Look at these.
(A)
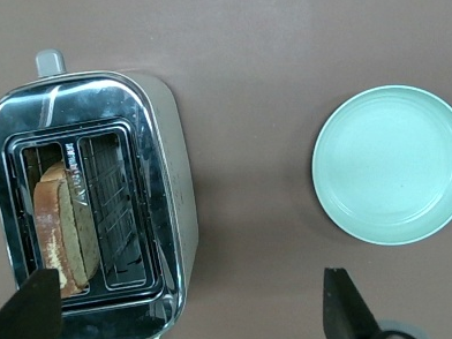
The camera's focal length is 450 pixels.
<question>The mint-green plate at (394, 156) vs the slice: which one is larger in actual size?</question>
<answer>mint-green plate</answer>
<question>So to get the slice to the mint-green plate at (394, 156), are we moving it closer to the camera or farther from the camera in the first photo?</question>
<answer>farther</answer>
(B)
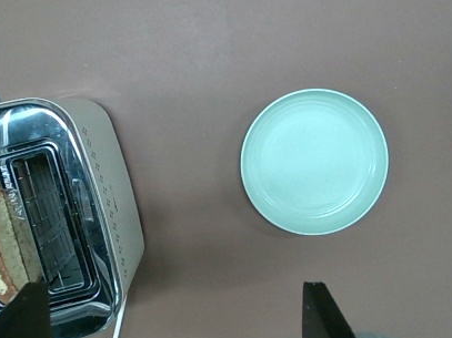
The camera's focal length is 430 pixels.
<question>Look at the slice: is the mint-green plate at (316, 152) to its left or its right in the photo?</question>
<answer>right</answer>
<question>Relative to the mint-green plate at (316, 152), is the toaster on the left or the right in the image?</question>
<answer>left</answer>
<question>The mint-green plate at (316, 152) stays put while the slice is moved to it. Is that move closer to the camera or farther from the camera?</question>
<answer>farther</answer>
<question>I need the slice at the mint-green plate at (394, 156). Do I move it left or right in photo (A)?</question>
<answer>right</answer>
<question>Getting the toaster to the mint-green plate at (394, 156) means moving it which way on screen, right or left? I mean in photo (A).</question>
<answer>right</answer>
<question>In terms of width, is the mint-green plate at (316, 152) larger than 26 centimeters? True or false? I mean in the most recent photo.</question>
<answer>false</answer>
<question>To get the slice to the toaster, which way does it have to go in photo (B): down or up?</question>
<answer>up</answer>
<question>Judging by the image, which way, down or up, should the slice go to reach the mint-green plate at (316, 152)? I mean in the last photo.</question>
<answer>up</answer>
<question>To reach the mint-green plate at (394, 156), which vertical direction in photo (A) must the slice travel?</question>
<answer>up</answer>
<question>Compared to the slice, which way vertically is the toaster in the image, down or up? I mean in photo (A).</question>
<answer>up</answer>
